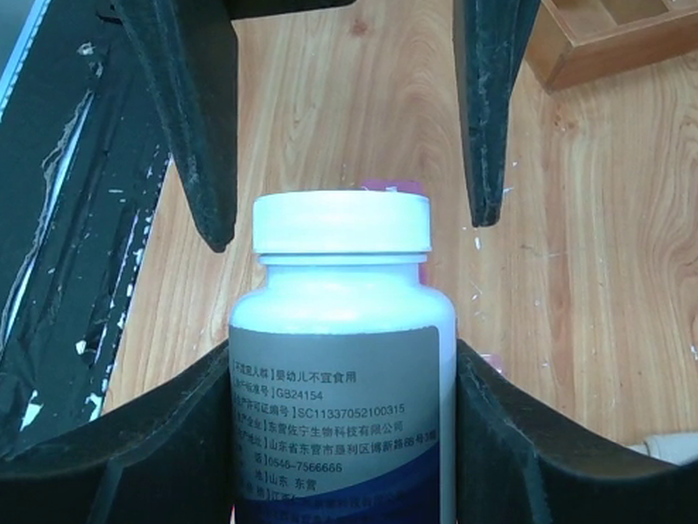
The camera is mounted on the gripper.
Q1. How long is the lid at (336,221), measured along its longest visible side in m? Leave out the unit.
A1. 0.036

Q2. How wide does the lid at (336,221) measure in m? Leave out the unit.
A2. 0.011

